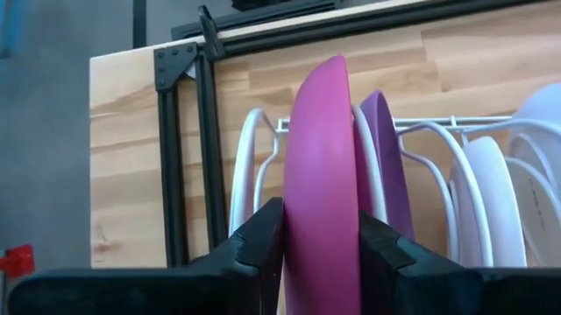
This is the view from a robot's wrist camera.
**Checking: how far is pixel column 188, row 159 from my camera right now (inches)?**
14.7

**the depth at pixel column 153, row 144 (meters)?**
0.382

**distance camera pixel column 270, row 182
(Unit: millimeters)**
356

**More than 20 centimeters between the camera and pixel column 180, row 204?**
yes

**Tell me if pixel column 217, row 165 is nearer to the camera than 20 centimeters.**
no

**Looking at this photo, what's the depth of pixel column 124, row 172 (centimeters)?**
38.1

